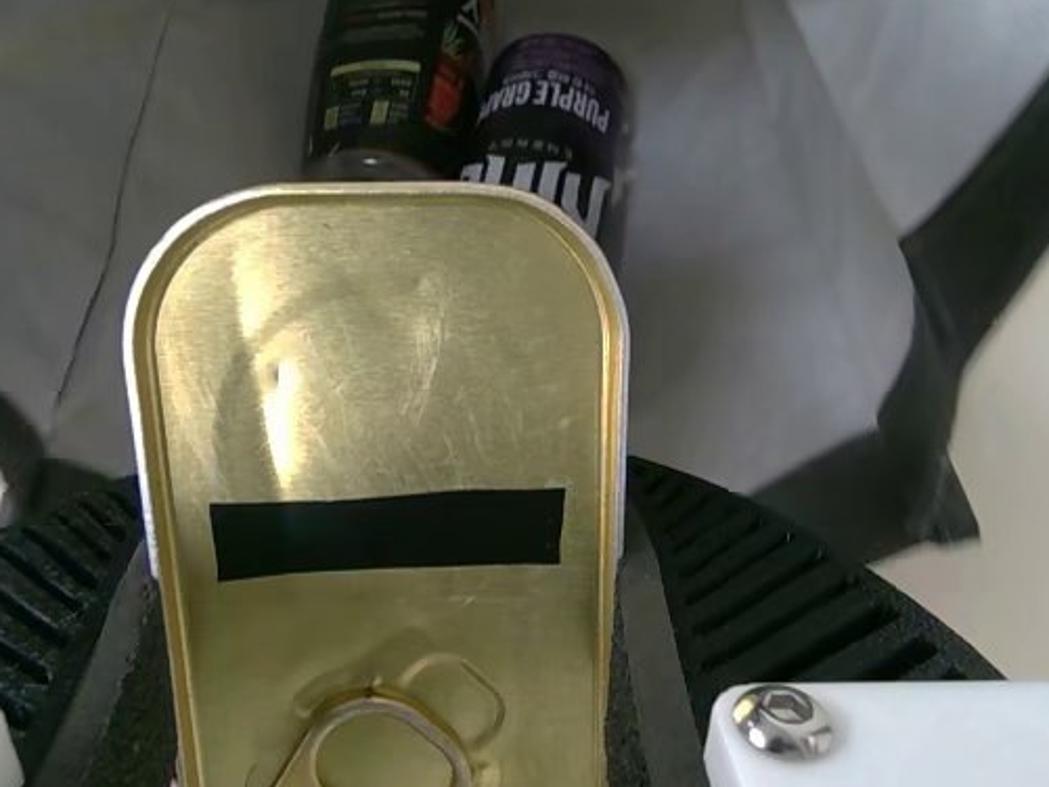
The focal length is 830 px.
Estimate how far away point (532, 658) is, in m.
0.10
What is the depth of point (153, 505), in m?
0.09
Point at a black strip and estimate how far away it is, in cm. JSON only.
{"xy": [386, 532], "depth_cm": 9.5}
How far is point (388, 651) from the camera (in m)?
0.10
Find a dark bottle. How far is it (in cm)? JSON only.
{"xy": [398, 59], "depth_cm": 30.0}
